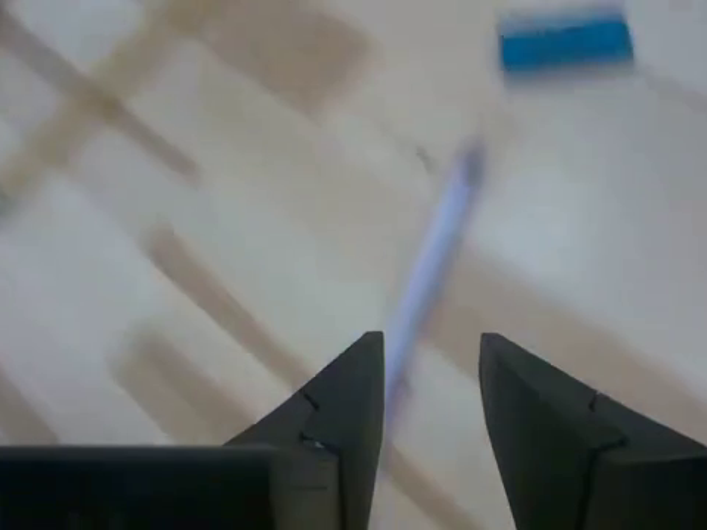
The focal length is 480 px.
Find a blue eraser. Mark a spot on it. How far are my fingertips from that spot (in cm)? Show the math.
Where the fingertips would meet: pixel (434, 349), depth: about 10.9 cm
Blue eraser: pixel (548, 43), depth: about 18.7 cm
Ahead = object depth - fingertip depth = 18.7 - 10.9 = 7.8 cm
Right of the fingertips: about 5.3 cm
Down from the fingertips: about -10.7 cm
Total distance = sqrt(ahead^2 + right^2 + down^2) = sqrt(7.8^2 + 5.3^2 + (-10.7)^2) = 14.3 cm
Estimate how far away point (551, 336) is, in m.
0.162
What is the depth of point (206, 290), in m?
0.190
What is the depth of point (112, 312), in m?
0.195
